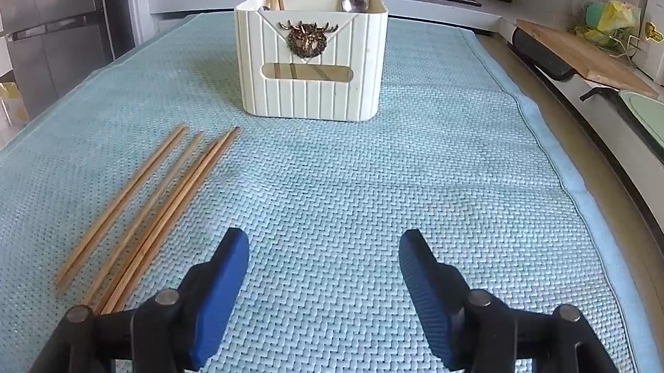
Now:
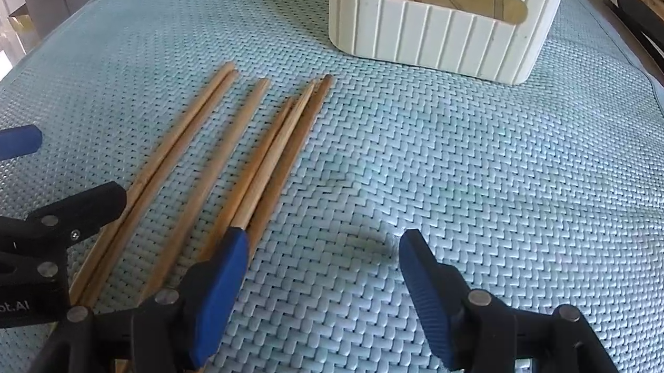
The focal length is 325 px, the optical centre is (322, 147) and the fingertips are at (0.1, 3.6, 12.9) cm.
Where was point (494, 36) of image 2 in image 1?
[336, 91]
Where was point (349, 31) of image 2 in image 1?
[251, 101]
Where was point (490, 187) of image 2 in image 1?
[323, 176]
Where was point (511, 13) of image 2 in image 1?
[342, 76]
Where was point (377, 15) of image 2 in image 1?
[264, 90]
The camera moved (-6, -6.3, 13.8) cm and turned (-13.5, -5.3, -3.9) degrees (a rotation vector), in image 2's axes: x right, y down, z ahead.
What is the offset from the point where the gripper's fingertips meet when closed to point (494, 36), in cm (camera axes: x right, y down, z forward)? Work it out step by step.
Match in image 1: (336, 91)
Lens distortion: too large to triangulate
Depth ≈ 18.1 cm
Right of the camera ≈ 11.2 cm
Down from the camera ≈ -7.3 cm
Offset = (right, down, depth) − fingertips = (11.2, -7.3, 18.1) − (0.1, 3.6, 12.9) = (11.1, -10.9, 5.2) cm
Between the fingers? no
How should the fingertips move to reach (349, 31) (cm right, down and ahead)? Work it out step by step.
Match in image 1: (251, 101)
Lens distortion: too large to triangulate
Depth ≈ 20.7 cm
Right of the camera ≈ 1.8 cm
Down from the camera ≈ -7.8 cm
Offset = (right, down, depth) − fingertips = (1.8, -7.8, 20.7) − (0.1, 3.6, 12.9) = (1.7, -11.4, 7.8) cm
Between the fingers? no
